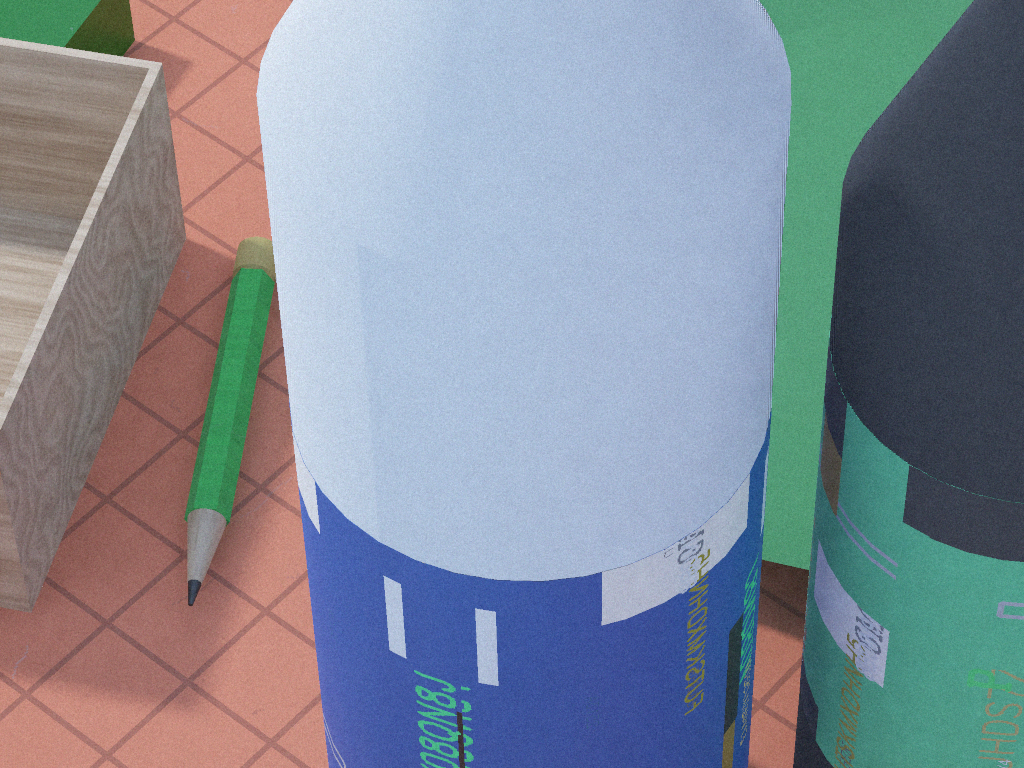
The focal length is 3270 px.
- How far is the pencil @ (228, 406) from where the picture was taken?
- 78.5 cm
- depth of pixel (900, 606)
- 62.1 cm
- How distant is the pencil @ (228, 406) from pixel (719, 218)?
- 28.8 cm
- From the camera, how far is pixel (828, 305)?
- 81.0 cm
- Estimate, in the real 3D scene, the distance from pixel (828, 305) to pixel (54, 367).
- 19.5 cm
